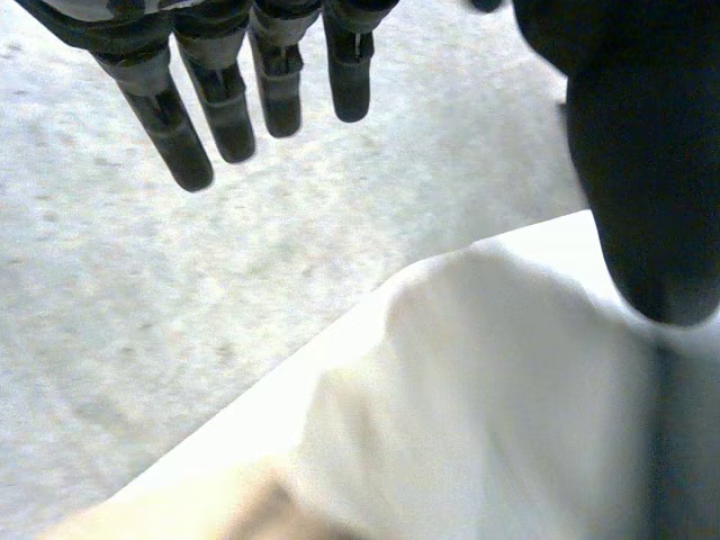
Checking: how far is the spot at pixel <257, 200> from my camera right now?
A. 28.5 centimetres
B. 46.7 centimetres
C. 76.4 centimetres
C
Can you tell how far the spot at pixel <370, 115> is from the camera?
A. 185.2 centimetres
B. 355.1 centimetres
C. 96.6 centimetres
C
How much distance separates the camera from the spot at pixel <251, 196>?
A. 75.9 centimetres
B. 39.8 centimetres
A
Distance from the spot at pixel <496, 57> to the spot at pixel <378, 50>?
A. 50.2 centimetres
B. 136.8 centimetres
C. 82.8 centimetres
A
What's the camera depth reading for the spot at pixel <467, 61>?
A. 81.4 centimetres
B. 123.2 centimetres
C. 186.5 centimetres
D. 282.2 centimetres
B
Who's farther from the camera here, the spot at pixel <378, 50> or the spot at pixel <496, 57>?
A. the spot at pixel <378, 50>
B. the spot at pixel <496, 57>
B
